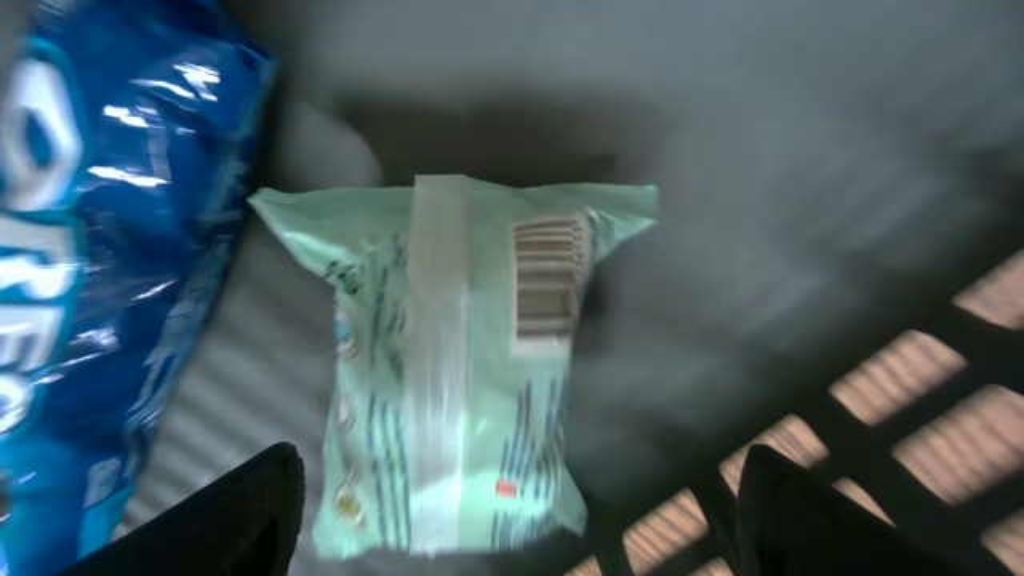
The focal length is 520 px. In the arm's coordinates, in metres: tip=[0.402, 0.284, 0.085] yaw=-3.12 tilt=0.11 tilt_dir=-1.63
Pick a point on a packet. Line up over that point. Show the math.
Packet: at (456, 258)
Spot straight below the gripper: (509, 425)
Error right in the image ~ -0.011 m
Error up in the image ~ 0.035 m
Image right, in the arm's axes = (cos(yaw), sin(yaw)) = (cos(-3.12), sin(-3.12)) = (-1.000, -0.022)
Image up, in the arm's axes = (-sin(yaw), cos(yaw)) = (0.022, -1.000)
Move = error right * image right + error up * image up = -0.011 * (-1.000, -0.022) + 0.035 * (0.022, -1.000) = (0.012, -0.035) m
New position = tip + move = (0.402, 0.284) + (0.012, -0.035) = (0.414, 0.249) m
Distance to move = sqrt(0.012**2 + (-0.035)**2) = 0.037 m
Lined up before the move (within 0.02 m)? 0.037 >= 0.02, so no
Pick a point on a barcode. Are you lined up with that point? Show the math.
Barcode: at (552, 239)
Spot straight below the gripper: (509, 425)
Error right in the image ~ 0.008 m
Error up in the image ~ 0.039 m
Image right, in the arm's axes = (cos(yaw), sin(yaw)) = (cos(-3.12), sin(-3.12)) = (-1.000, -0.022)
Image up, in the arm's axes = (-sin(yaw), cos(yaw)) = (0.022, -1.000)
Move = error right * image right + error up * image up = 0.008 * (-1.000, -0.022) + 0.039 * (0.022, -1.000) = (-0.007, -0.039) m
New position = tip + move = (0.402, 0.284) + (-0.007, -0.039) = (0.395, 0.245) m
Distance to move = sqrt((-0.007)**2 + (-0.039)**2) = 0.040 m
Lined up (within 0.02 m)? 0.040 >= 0.02, so no
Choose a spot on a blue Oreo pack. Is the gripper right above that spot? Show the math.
Blue Oreo pack: at (140, 77)
Spot straight below the gripper: (509, 425)
Error right in the image ~ -0.073 m
Error up in the image ~ 0.069 m
Image right, in the arm's axes = (cos(yaw), sin(yaw)) = (cos(-3.12), sin(-3.12)) = (-1.000, -0.022)
Image up, in the arm's axes = (-sin(yaw), cos(yaw)) = (0.022, -1.000)
Move = error right * image right + error up * image up = -0.073 * (-1.000, -0.022) + 0.069 * (0.022, -1.000) = (0.075, -0.067) m
New position = tip + move = (0.402, 0.284) + (0.075, -0.067) = (0.477, 0.217) m
Distance to move = sqrt(0.075**2 + (-0.067)**2) = 0.101 m
Lined up (within 0.02 m)? 0.101 >= 0.02, so no
